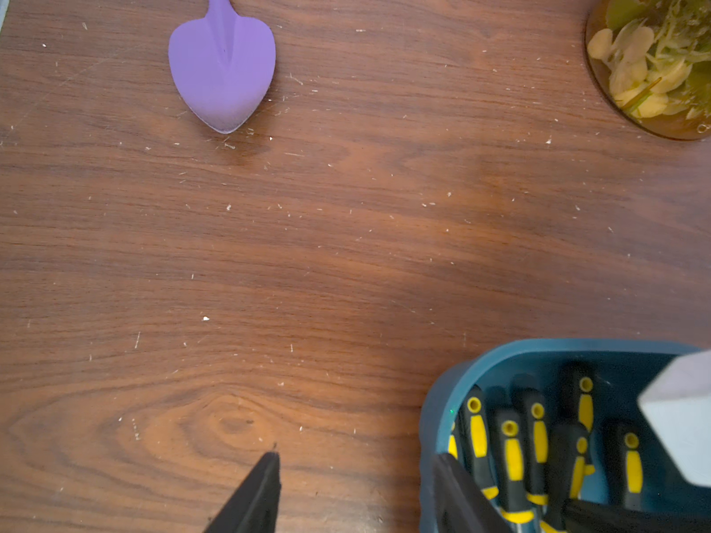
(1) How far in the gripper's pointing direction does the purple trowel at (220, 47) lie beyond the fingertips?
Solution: 20.0cm in the pointing direction.
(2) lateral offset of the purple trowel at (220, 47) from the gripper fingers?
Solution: 9.4cm to the left or so.
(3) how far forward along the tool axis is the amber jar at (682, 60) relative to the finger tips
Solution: Roughly 18.2cm.
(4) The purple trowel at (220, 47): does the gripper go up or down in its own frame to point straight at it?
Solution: It's up.
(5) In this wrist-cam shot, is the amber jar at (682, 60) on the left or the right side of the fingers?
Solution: right
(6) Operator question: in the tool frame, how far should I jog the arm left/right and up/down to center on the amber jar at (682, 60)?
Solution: Shift 22.1cm to the right and 12.6cm up.
